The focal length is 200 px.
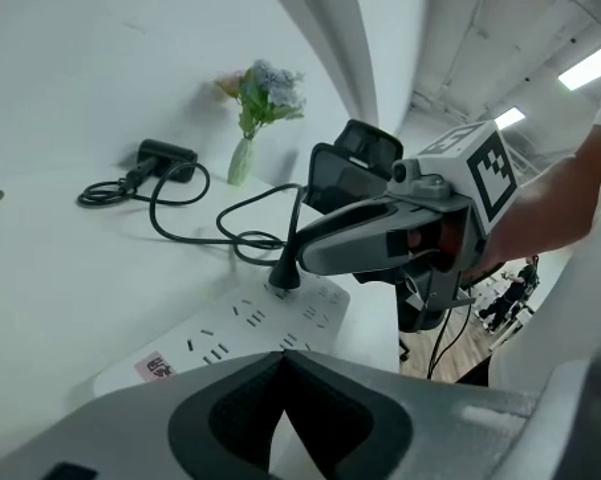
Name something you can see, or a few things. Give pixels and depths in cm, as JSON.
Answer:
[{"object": "plug", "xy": [287, 275], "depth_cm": 16.7}]

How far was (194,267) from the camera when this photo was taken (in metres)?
0.20

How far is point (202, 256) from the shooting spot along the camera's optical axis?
220 mm

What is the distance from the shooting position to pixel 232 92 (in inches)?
15.86

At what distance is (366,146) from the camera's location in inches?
35.55

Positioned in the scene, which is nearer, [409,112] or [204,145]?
[204,145]

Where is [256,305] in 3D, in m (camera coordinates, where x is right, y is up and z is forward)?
(-0.035, -0.053, 0.154)

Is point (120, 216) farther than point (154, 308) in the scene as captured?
Yes

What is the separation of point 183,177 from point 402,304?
3.919 feet

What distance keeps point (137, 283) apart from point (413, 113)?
5903mm

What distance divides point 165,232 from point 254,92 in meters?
0.38

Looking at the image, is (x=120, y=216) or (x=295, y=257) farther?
(x=120, y=216)

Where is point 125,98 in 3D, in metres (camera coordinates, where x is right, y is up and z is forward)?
(-0.341, 0.289, 0.267)

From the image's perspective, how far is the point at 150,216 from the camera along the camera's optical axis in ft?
0.61

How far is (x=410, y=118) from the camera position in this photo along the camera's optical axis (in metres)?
4.22

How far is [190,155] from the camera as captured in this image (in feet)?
1.24

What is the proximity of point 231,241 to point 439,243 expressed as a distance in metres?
0.24

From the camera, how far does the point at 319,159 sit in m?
1.06
